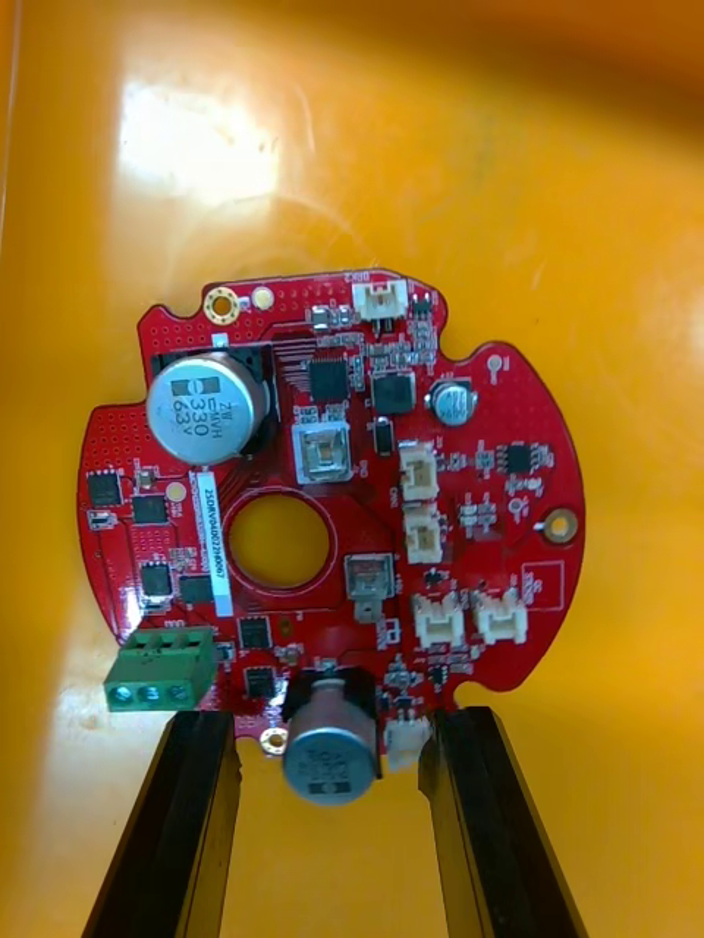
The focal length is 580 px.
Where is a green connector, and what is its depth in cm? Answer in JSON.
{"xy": [162, 660], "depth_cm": 9.9}
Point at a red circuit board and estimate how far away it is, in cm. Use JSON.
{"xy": [490, 529], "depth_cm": 10.5}
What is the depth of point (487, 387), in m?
0.100
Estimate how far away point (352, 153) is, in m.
0.099
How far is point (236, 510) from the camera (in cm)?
10.2
